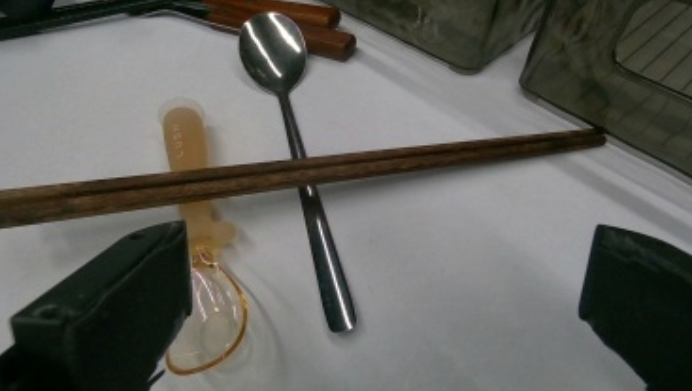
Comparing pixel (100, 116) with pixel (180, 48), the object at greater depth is pixel (180, 48).
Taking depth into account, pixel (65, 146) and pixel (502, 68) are 0.226 meters apart.
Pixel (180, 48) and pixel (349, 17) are 0.106 meters apart.
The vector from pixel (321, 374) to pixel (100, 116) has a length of 0.176 meters.
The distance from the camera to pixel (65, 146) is 0.198 meters.
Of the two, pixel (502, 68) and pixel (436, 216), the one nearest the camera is pixel (436, 216).
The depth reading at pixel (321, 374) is 0.127 meters.
